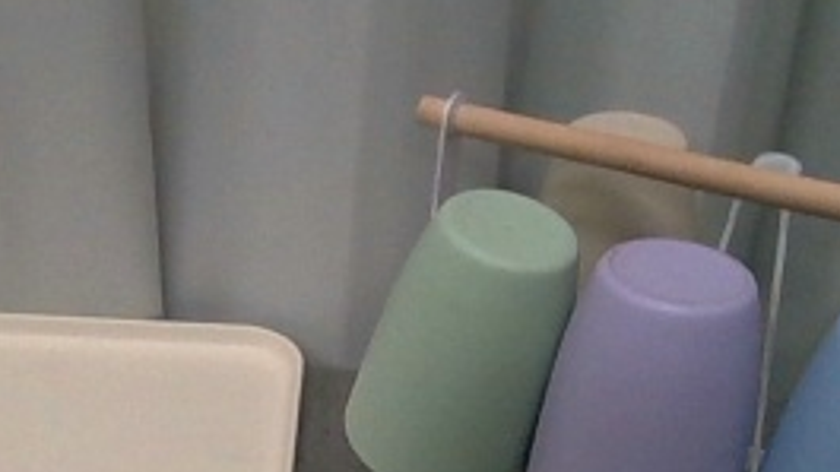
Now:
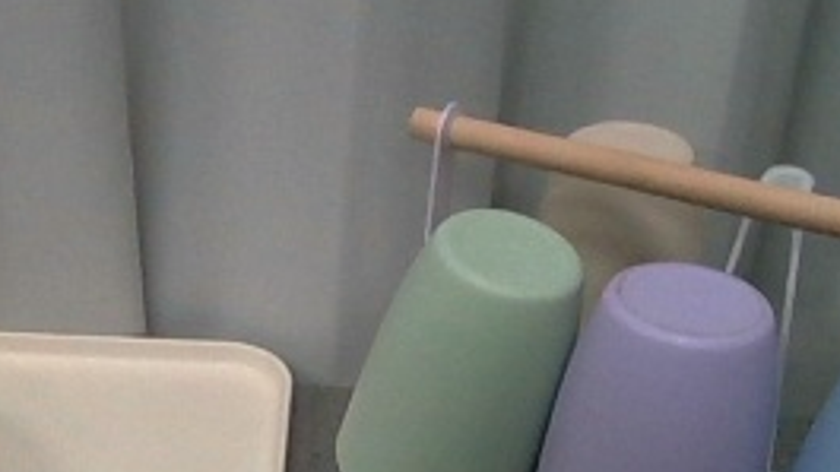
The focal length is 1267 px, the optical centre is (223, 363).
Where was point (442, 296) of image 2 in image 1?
[445, 269]
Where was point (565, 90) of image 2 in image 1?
[568, 81]
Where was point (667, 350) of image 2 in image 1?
[655, 317]
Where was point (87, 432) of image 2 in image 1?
[106, 408]
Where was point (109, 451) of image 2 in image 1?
[127, 426]
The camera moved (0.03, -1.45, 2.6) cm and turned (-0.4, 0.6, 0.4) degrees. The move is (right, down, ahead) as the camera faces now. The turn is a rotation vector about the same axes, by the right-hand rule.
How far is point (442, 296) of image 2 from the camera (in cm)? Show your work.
Match in image 1: (445, 269)
Lens distortion: small
Corrected for the turn = (445, 269) rotated by (0.4, -0.6, -0.4) degrees = (431, 259)
Shift in y = 259 - 296 = -37 px
Pixels from centre = 259 - 363 = -104 px
Depth = (focal length * move down - pixels from centre * move ahead) / shift = (1267 * (-1.45) - (-104) * 2.6) / (-37) = (-1837.15 - (-270.4)) / (-37) = -1566.75 / (-37) = 42.3 cm
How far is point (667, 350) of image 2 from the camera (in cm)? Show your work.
Match in image 1: (655, 317)
Lens distortion: small
Corrected for the turn = (655, 317) rotated by (0.4, -0.6, -0.4) degrees = (640, 305)
Shift in y = 305 - 350 = -45 px
Pixels from centre = 305 - 363 = -58 px
Depth = (focal length * move down - pixels from centre * move ahead) / shift = (1267 * (-1.45) - (-58) * 2.6) / (-45) = (-1837.15 - (-150.8)) / (-45) = -1686.35 / (-45) = 37.5 cm
